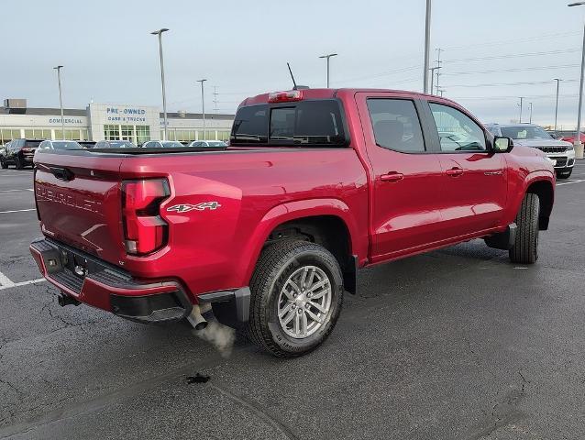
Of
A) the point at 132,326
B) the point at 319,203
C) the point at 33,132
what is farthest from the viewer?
the point at 33,132

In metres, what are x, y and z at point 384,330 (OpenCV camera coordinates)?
(0.74, 0.89, 4.23)

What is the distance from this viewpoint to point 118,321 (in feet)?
14.8

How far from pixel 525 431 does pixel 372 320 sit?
5.85 ft

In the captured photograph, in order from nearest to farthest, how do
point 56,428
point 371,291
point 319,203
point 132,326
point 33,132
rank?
point 56,428
point 319,203
point 132,326
point 371,291
point 33,132

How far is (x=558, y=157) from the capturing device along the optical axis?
673 inches

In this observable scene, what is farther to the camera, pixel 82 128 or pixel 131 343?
pixel 82 128

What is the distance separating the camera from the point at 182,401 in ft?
10.3

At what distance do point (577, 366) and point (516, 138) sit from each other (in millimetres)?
14577

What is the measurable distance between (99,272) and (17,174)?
25287mm

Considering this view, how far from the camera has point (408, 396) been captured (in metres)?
3.17

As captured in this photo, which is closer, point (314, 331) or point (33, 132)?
point (314, 331)

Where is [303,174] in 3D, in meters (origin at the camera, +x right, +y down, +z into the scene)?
(0.08, -0.31, 3.63)

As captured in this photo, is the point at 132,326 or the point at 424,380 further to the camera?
the point at 132,326

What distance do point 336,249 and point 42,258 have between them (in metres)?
2.17

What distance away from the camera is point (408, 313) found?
4602 millimetres

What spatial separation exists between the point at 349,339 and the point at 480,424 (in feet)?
4.40

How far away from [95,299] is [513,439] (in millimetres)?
2459

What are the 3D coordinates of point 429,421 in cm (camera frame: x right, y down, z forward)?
(75, 111, 289)

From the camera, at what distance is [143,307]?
9.77 feet

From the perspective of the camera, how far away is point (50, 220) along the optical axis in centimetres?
381

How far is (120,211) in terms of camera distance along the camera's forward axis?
293 centimetres

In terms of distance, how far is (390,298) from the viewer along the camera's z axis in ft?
16.6
